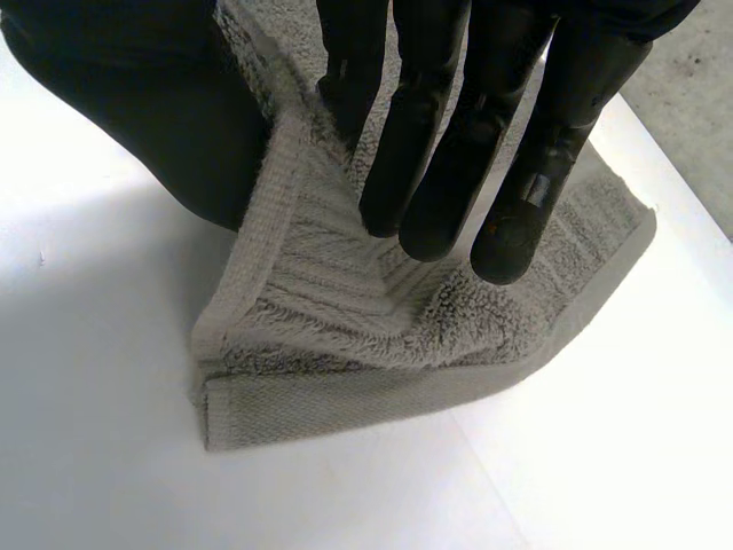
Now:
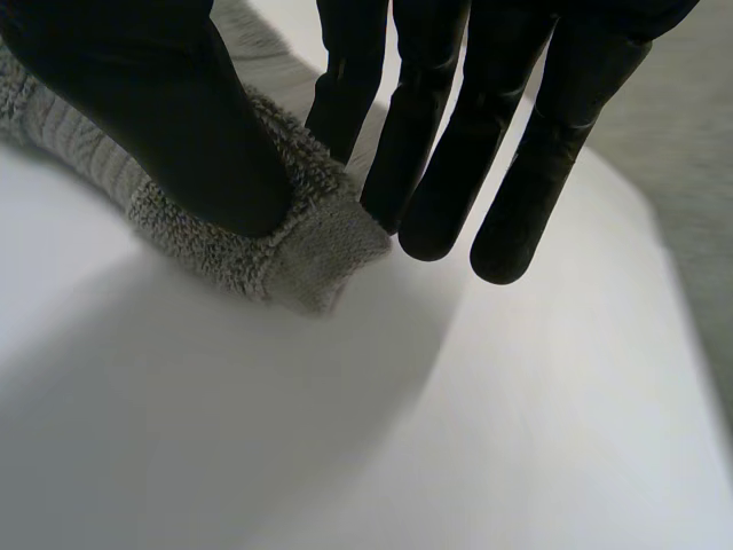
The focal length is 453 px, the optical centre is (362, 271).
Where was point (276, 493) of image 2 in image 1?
out of view
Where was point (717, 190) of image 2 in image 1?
out of view
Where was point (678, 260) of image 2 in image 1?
out of view
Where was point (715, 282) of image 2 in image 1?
out of view
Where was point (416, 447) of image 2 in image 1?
out of view
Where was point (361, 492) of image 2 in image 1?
out of view
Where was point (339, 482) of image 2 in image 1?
out of view
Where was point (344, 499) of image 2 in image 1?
out of view
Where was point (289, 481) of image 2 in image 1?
out of view
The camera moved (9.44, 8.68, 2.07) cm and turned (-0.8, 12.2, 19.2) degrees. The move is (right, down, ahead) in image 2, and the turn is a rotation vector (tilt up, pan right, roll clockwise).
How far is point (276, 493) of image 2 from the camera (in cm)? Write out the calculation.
In image 1: out of view, so can't triangulate
Depth ~ 12.0 cm
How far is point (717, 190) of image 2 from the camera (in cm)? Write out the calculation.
In image 1: out of view, so can't triangulate
Depth ~ 55.4 cm
